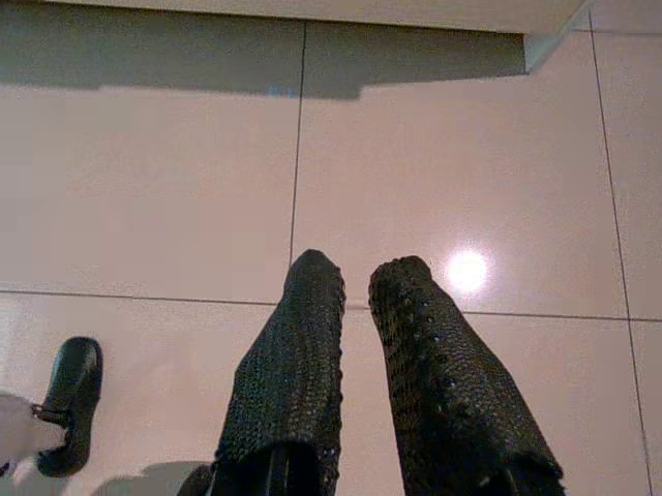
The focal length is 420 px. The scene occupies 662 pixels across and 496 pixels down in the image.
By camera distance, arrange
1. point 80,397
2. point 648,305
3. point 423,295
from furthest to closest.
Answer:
point 648,305 → point 80,397 → point 423,295

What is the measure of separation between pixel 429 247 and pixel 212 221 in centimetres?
37.3

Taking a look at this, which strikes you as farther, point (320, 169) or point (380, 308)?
point (320, 169)

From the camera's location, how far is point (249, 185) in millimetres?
722

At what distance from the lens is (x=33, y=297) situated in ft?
2.165

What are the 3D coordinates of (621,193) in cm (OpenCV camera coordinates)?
(54.5, -9.0, 76.1)

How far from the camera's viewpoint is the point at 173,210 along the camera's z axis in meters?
0.706

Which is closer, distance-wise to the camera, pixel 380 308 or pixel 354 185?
pixel 380 308

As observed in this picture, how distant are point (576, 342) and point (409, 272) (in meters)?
0.732

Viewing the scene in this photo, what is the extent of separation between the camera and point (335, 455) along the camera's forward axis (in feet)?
0.198

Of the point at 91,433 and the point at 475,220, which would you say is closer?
the point at 91,433

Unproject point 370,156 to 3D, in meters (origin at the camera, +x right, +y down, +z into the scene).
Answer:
(0.075, -0.154, 0.741)

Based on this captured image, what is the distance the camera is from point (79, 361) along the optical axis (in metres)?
0.609

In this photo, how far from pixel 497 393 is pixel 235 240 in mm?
661

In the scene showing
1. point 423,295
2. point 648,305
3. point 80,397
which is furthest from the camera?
point 648,305

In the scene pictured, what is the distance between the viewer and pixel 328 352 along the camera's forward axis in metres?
0.064

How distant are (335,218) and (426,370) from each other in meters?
0.650

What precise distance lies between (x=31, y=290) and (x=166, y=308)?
0.221 m

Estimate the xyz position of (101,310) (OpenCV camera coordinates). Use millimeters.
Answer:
(-362, 110, 656)

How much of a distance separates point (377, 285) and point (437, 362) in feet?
0.106

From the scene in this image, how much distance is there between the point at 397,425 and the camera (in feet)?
0.237

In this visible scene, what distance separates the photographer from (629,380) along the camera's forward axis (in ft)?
2.204

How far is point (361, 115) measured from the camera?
0.760 metres
